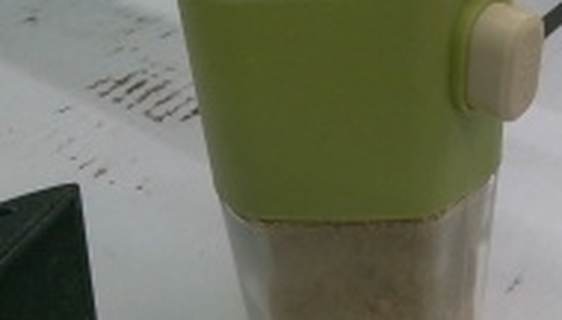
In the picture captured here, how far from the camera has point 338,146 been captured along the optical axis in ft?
0.376

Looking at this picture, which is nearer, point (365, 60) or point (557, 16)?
point (365, 60)

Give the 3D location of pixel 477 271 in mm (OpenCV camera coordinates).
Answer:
(47, 27, 150)

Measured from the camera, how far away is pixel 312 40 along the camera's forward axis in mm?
104

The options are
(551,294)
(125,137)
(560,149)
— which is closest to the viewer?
(551,294)

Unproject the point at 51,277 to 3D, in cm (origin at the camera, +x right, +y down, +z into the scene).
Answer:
(-2.9, 1.5, 8.4)

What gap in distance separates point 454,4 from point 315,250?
0.187 feet

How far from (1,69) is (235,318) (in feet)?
0.781

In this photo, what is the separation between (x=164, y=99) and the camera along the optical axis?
323 millimetres

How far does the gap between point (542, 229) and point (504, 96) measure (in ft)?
0.431

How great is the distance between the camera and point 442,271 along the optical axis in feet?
0.443

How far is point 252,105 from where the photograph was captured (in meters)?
0.113

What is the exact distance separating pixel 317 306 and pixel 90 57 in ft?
0.884

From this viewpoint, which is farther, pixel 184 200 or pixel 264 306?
pixel 184 200

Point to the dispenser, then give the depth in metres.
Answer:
(359,111), 0.110 metres

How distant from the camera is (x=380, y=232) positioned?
0.415 feet

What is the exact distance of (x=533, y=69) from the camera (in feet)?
0.338

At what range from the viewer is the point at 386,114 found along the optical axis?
110mm
